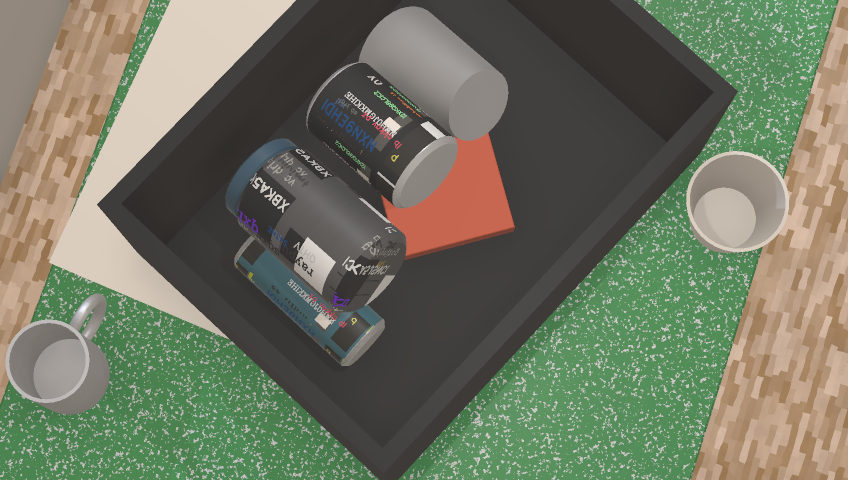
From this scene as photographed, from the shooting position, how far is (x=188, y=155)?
1.59 m

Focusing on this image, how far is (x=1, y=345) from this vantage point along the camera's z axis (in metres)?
2.62

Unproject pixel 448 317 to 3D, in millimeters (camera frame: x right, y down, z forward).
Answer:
(21, 67, 1734)

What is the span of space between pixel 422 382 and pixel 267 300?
15.2cm

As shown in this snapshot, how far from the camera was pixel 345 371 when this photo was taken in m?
1.73

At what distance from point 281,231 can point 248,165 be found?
0.06 meters

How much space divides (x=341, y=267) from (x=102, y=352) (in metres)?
0.26

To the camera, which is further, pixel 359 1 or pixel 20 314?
pixel 20 314

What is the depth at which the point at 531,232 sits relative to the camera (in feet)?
5.73

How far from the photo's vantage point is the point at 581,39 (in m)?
1.71

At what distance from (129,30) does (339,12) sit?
3.655ft

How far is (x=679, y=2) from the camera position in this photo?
1.79 metres

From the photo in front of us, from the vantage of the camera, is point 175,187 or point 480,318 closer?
point 175,187

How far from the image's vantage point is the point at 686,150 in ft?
5.16

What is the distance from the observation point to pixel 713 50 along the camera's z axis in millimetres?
1779

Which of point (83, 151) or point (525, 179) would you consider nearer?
point (525, 179)

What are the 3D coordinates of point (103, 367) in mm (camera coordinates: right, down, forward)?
(-271, 108, 1698)

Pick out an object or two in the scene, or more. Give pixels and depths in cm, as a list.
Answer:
- cup (736, 202): 175.0 cm
- jar (316, 225): 161.0 cm
